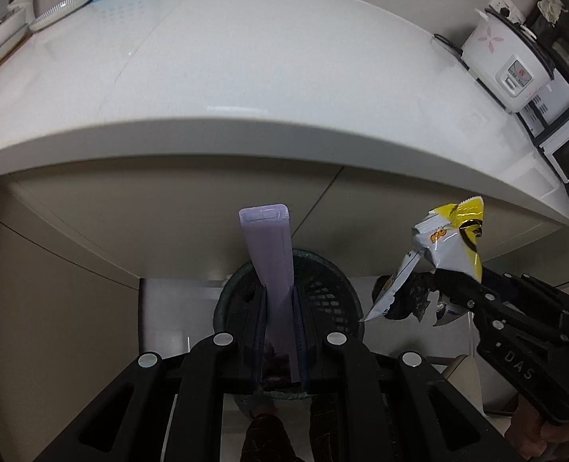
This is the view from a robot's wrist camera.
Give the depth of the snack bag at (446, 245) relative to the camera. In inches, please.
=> 5.1
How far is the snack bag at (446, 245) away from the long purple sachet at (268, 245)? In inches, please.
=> 4.4
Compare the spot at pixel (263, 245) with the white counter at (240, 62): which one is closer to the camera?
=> spot at pixel (263, 245)
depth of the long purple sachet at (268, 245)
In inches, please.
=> 5.1
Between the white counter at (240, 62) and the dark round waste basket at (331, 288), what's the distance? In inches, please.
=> 17.7
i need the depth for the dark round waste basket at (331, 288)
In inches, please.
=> 19.8
